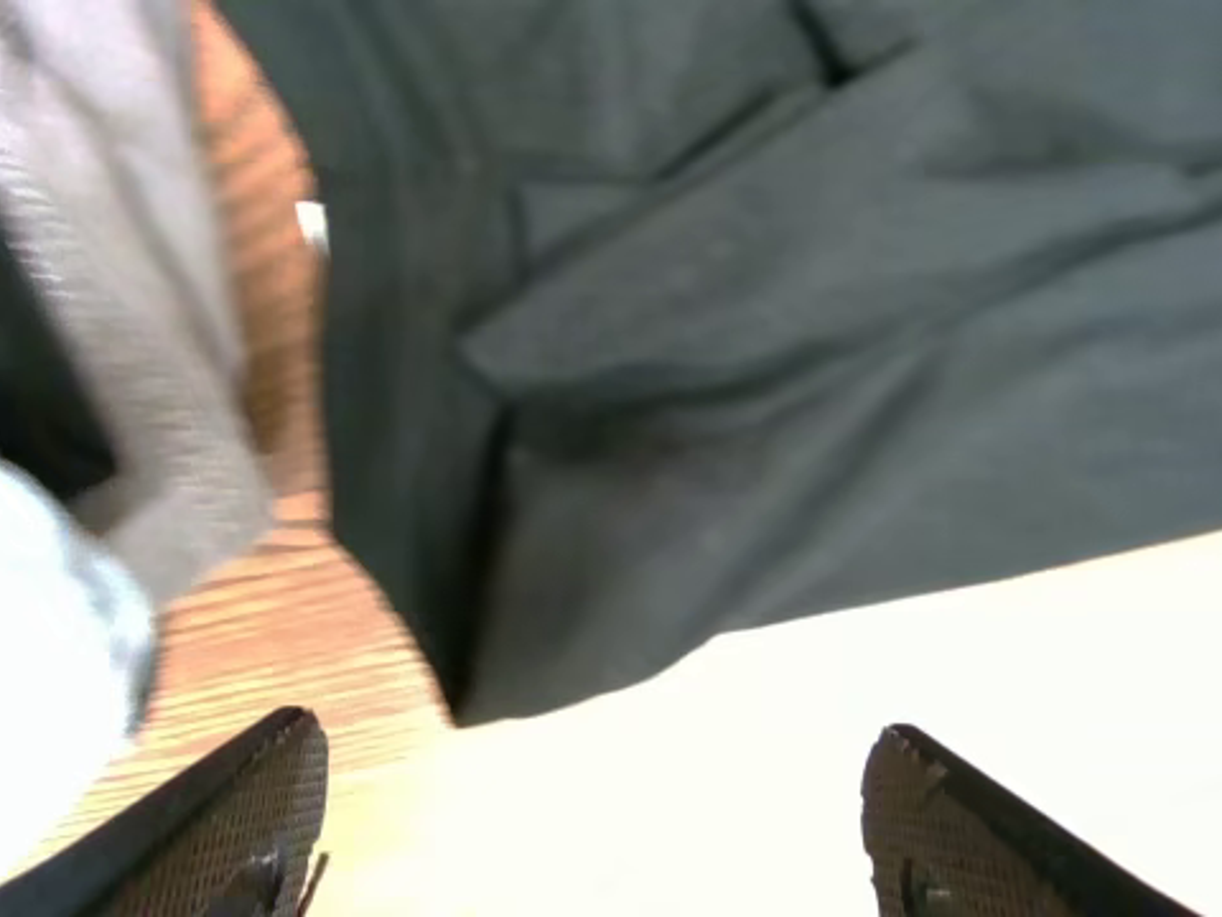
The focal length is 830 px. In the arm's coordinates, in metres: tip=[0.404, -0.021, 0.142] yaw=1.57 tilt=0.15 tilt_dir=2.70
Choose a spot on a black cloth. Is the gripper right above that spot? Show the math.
Black cloth: pixel (866, 301)
Going straight down, the gripper lands at: (565, 416)
Gap right in the image ≈ 0.084 m
Gap up in the image ≈ 0.032 m
Image right, in the arm's axes = (cos(yaw), sin(yaw)) = (cos(1.57), sin(1.57)) = (0.001, 1.000)
Image up, in the arm's axes = (-sin(yaw), cos(yaw)) = (-1.000, 0.001)
Move = gap right × image right + gap up × image up = 0.084 × (0.001, 1.000) + 0.032 × (-1.000, 0.001) = (-0.032, 0.084) m
Goal = tip + move = (0.404, -0.021) + (-0.032, 0.084) = (0.372, 0.063) m
Length of the move = √((-0.032)² + 0.084²) = 0.090 m
Lined up (within 0.02 m)? 0.090 ≥ 0.02, so no
